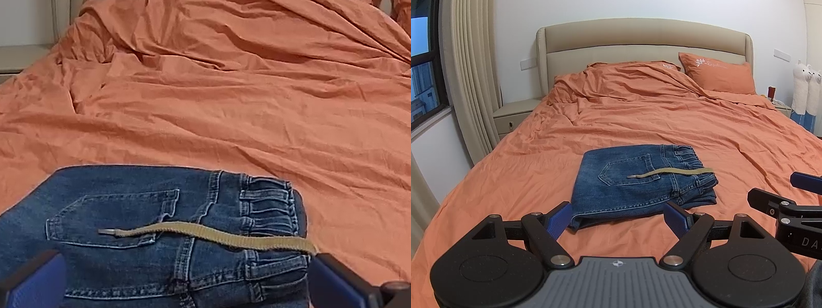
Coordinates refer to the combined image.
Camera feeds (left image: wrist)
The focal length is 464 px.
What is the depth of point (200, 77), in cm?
100.7
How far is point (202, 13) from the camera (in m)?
1.211
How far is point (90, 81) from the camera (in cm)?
103.6
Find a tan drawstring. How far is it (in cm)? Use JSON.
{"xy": [213, 236], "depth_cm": 43.3}
